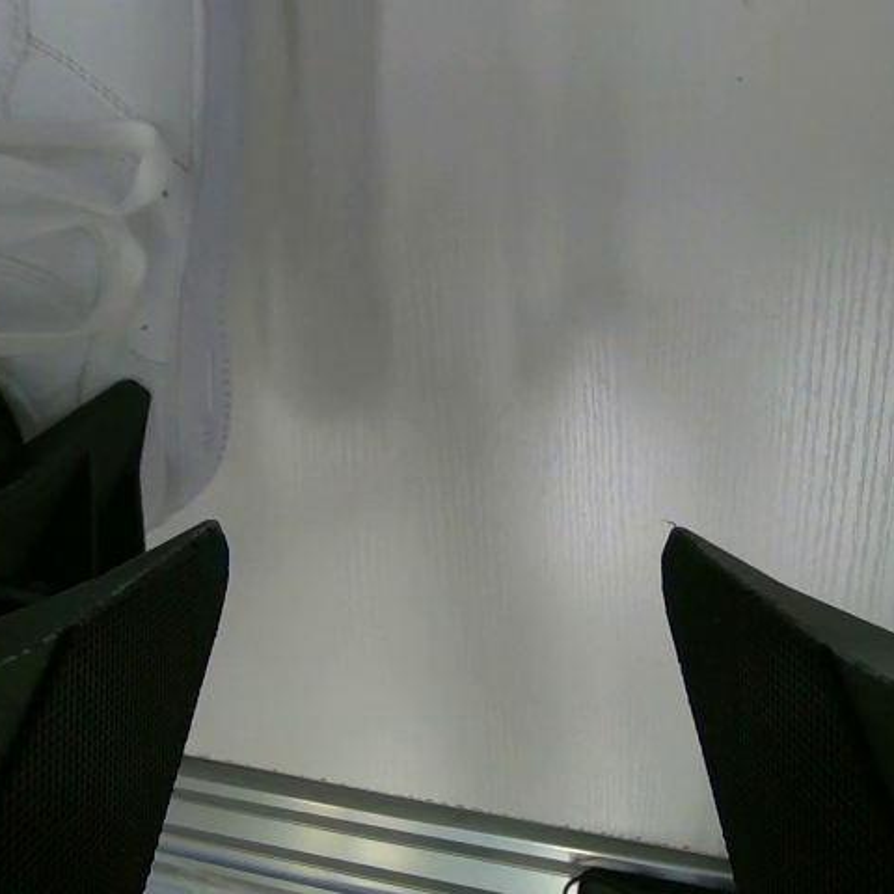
**Would you say the sneaker is left or right of the gripper?**
Left.

**Quick check: fingertips to the sneaker, along the approach axis, how far?**
Roughly 93 mm.

